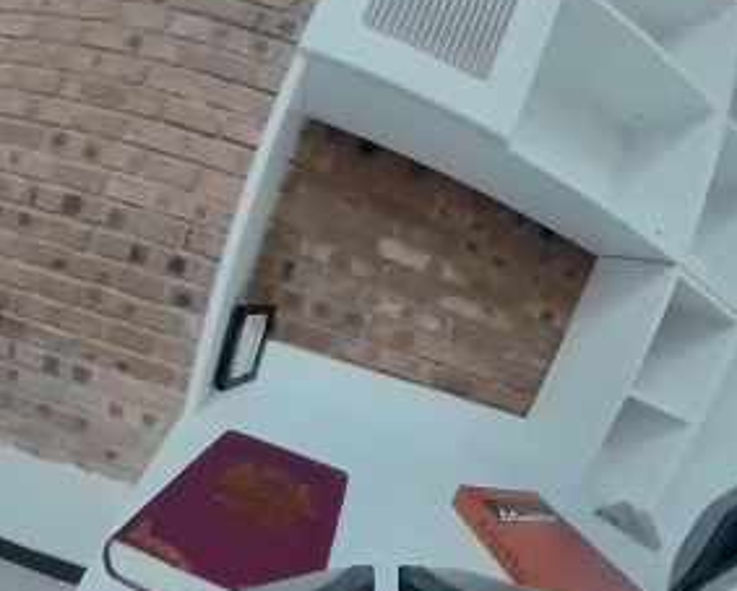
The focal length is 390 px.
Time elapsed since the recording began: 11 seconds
I'm trying to tell which is farther from the camera, point x=167, y=587 or point x=295, y=300.
=> The more distant is point x=295, y=300.
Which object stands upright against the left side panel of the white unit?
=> A small black-framed object
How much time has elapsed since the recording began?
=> 11 seconds
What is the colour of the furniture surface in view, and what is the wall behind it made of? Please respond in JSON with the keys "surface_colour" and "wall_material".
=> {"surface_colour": "white", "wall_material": "brick"}
How far is the maroon book near x=235, y=519 from me, looking through this camera? Roughly is fine.
=> Close to 29 centimeters.
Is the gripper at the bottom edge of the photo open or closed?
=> Nearly closed, with a narrow gap
